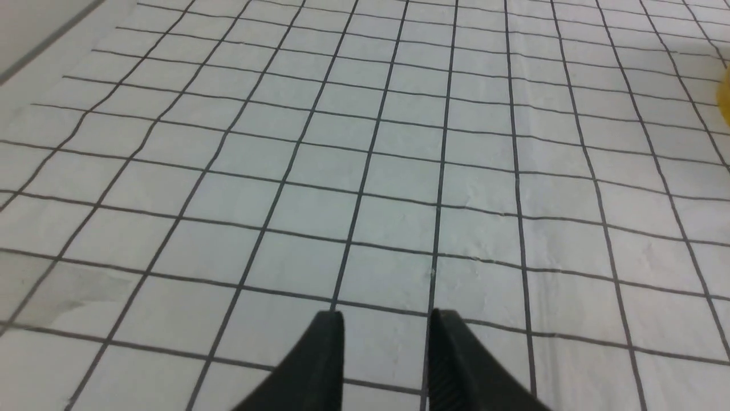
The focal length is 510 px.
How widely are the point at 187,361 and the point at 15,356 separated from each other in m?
0.076

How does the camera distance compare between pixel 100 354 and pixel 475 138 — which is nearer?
pixel 100 354

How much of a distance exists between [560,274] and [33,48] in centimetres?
43.7

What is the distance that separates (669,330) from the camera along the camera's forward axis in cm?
26.0

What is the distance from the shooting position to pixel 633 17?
514 millimetres

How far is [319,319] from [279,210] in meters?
0.207

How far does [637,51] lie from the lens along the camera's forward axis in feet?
1.532

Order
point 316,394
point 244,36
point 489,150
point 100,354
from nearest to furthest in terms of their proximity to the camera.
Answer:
1. point 316,394
2. point 100,354
3. point 489,150
4. point 244,36

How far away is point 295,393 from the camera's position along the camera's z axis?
0.257ft

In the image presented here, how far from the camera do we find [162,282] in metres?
0.264

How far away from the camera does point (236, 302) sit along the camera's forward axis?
258 millimetres

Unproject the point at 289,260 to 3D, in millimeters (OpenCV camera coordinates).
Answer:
(-43, 26, 279)

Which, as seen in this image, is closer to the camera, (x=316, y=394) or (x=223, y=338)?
(x=316, y=394)

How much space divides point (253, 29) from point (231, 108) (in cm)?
11.7

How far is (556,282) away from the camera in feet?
0.909

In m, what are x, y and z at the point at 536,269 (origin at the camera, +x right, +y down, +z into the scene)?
(0.092, 0.032, 0.283)

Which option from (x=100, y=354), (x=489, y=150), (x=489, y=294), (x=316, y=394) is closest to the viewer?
(x=316, y=394)

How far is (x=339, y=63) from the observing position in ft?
1.387

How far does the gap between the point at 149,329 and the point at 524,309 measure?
0.184 metres

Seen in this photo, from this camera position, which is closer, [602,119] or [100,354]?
[100,354]

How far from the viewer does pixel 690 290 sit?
27.9cm

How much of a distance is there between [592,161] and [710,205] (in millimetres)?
75

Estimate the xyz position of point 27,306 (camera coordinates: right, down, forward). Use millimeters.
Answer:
(-164, 46, 249)
